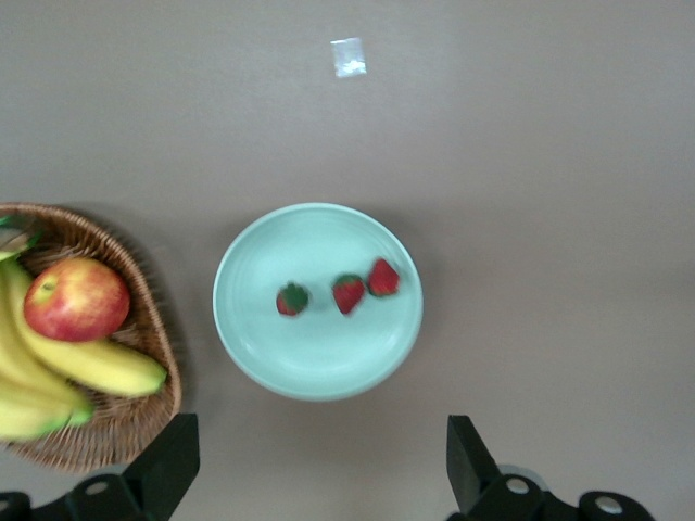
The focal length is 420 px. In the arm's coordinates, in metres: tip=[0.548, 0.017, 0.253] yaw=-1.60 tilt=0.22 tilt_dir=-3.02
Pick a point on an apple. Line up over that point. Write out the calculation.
Apple: at (77, 300)
Going straight down, the gripper lands at: (330, 250)
Gap right in the picture: about -0.205 m
Gap up in the picture: about -0.017 m
Picture right, in the arm's axes = (cos(yaw), sin(yaw)) = (cos(-1.60), sin(-1.60)) = (-0.029, -1.000)
Picture up, in the arm's axes = (-sin(yaw), cos(yaw)) = (1.000, -0.029)
Move = gap right * picture right + gap up * picture up = -0.205 * (-0.029, -1.000) + (-0.017) * (1.000, -0.029) = (-0.011, 0.205) m
Target = tip + move = (0.548, 0.017) + (-0.011, 0.205) = (0.537, 0.222) m
Distance to move = sqrt((-0.011)^2 + 0.205^2) = 0.205 m
Lined up before moving (within 0.02 m)? 0.205 >= 0.02, so no
